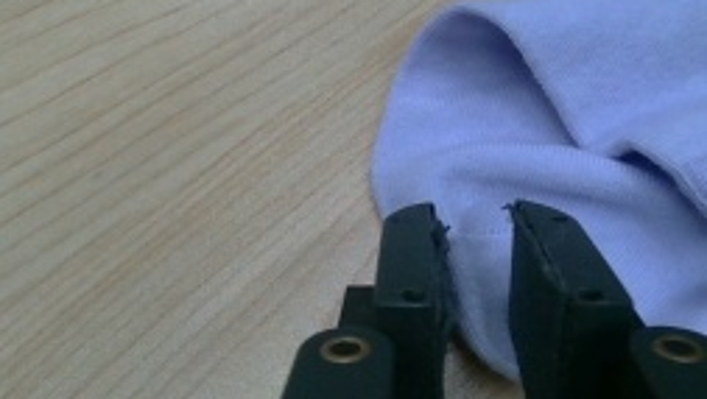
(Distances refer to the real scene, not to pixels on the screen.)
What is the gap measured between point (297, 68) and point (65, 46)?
0.052 metres

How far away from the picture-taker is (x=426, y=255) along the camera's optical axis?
8.1 centimetres

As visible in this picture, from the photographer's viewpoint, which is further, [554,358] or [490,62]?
[490,62]

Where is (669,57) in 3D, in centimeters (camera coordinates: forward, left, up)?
(11.8, -6.4, 2.9)

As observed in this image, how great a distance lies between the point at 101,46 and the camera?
142mm

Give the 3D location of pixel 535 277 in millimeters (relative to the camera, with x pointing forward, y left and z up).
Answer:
(77, -24, -10)

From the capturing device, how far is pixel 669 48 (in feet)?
0.388

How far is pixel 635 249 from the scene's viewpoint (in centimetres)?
9.4

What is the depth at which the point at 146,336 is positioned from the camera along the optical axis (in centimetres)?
11.1

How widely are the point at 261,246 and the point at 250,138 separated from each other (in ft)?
0.082

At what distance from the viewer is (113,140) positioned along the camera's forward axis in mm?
130

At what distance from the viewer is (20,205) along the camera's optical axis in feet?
0.408

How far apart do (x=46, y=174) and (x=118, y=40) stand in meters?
0.035

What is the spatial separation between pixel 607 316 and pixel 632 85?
0.070 meters

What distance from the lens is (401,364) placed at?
0.072 m

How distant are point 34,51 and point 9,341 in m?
0.066

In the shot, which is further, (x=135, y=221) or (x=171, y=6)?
(x=171, y=6)

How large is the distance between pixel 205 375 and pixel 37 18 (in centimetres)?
9.3

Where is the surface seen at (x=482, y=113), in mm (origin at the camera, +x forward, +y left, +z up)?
(112, -24, 16)

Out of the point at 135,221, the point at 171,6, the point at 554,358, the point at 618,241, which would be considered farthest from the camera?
the point at 171,6

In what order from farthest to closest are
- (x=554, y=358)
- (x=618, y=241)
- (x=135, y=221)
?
(x=135, y=221) → (x=618, y=241) → (x=554, y=358)

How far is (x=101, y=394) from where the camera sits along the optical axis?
0.107 meters

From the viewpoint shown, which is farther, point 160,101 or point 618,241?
point 160,101
